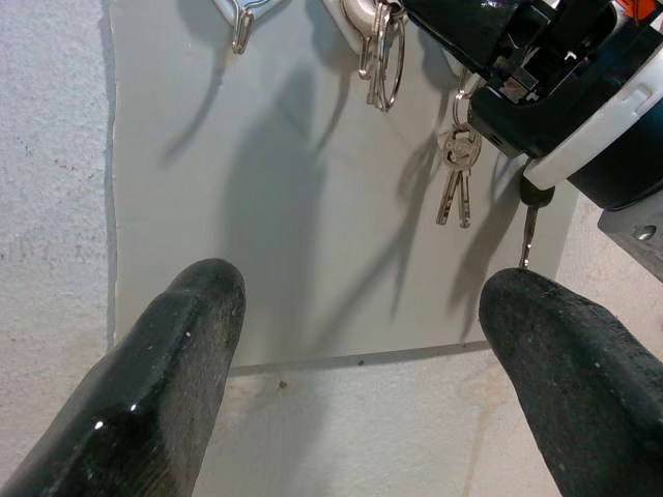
From the look of it, the grey wall panel near 291,207 is 0.217 m from the camera.
The real-world distance between the grey wall panel near 291,207 and the single key near 528,222 is approximately 0.167 m.
Looking through the camera, the spot at pixel 633,217 is about 0.131 m away.
Measured from the camera, the spot at pixel 172,338 is 0.065 m away.
The single key near 528,222 appears at a camera distance of 0.283 m.
The straight-line distance between the spot at pixel 127,288 and the spot at pixel 633,217 is 0.207 m.
